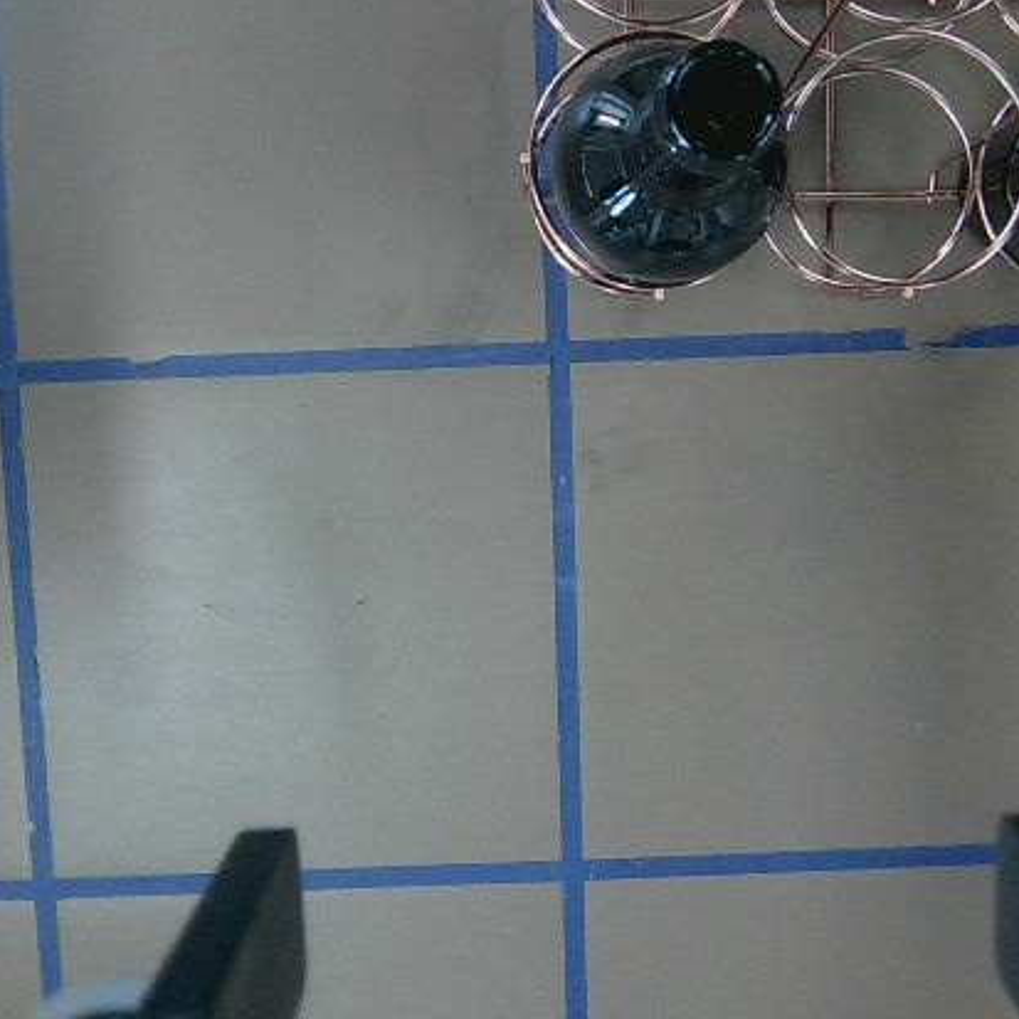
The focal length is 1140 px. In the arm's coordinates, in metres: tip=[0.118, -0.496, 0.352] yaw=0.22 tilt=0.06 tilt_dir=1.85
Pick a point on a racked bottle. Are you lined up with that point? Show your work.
Racked bottle: at (667, 144)
Where the gripper would land: (589, 530)
Offset right in the picture ≈ 0.014 m
Offset up in the picture ≈ 0.118 m
Picture right, in the arm's axes = (cos(yaw), sin(yaw)) = (cos(0.22), sin(0.22)) = (0.976, 0.218)
Picture up, in the arm's axes = (-sin(yaw), cos(yaw)) = (-0.218, 0.976)
Move = offset right × picture right + offset up × picture up = 0.014 × (0.976, 0.218) + 0.118 × (-0.218, 0.976) = (-0.012, 0.118) m
New position = tip + move = (0.118, -0.496) + (-0.012, 0.118) = (0.106, -0.378) m
Distance to move = √((-0.012)² + 0.118²) = 0.119 m
Lined up (within 0.02 m)? 0.119 ≥ 0.02, so no
